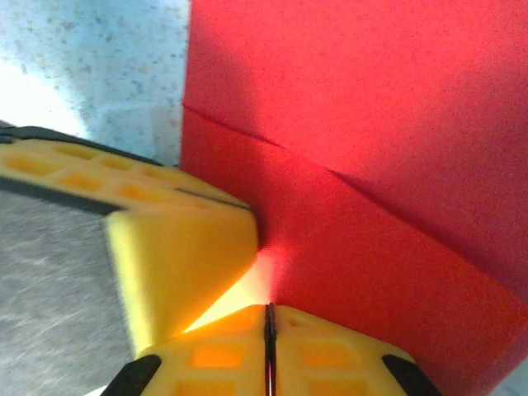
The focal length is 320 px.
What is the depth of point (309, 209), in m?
0.078
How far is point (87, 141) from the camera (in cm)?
9.8
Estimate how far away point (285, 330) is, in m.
0.073
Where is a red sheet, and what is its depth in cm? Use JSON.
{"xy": [355, 267], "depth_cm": 7.0}
